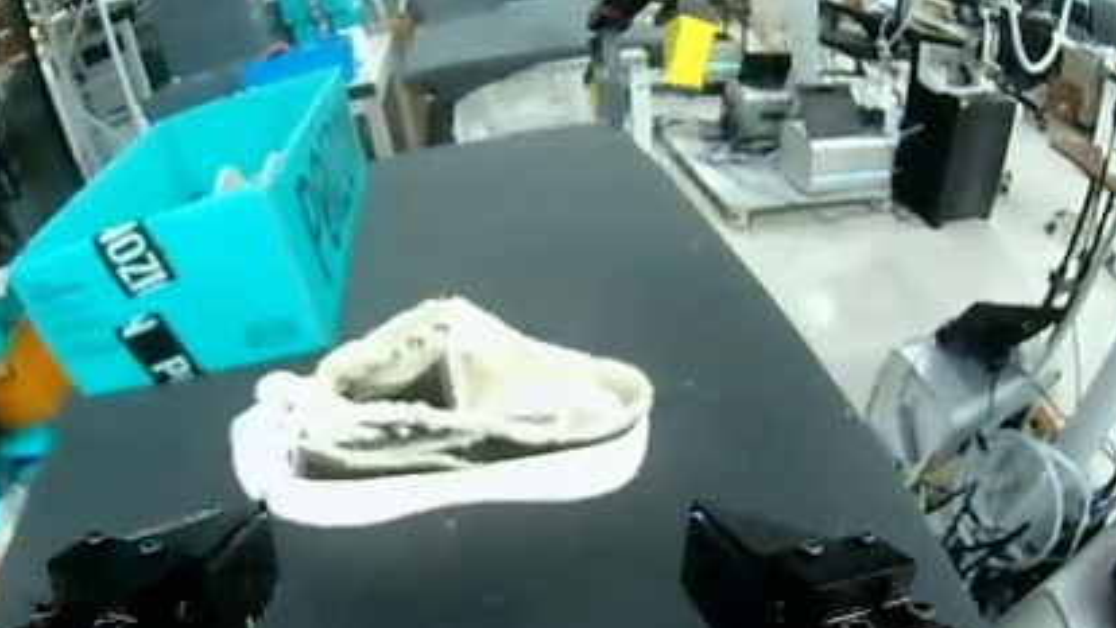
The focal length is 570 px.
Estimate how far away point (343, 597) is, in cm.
29.6
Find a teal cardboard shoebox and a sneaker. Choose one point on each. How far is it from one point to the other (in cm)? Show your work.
Teal cardboard shoebox: at (200, 257), depth ~ 40.4 cm
Sneaker: at (381, 440), depth ~ 29.8 cm
Difference across the image ~ 19.7 cm
Depth difference = 40.4 - 29.8 = 10.6 cm
Straight-line distance = sqrt(difference across the image**2 + depth difference**2) = sqrt(19.7**2 + 10.6**2) = 22.4 cm
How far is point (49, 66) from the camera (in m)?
2.621
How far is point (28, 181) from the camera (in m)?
2.553
